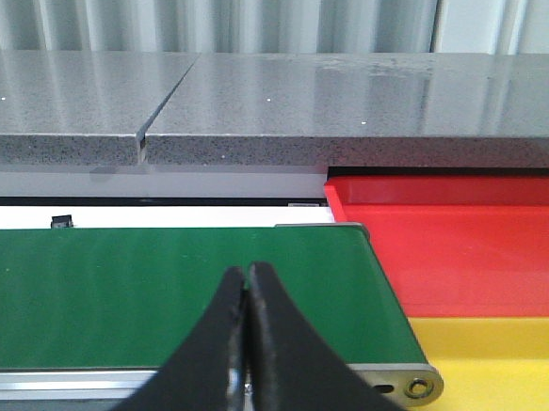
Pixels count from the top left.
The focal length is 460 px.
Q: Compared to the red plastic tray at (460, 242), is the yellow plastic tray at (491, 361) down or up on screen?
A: down
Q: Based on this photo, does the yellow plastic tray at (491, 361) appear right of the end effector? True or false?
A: true
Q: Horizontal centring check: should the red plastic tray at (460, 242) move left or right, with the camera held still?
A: left
